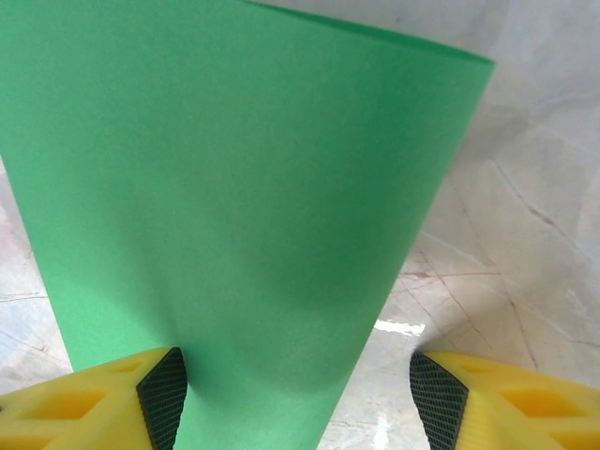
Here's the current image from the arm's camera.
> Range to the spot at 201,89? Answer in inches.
~2.4in
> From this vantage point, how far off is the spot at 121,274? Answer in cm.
~9.1cm
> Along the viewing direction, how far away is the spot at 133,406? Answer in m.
~0.067m
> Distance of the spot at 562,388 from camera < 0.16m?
Yes
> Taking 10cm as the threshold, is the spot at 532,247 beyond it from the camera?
No
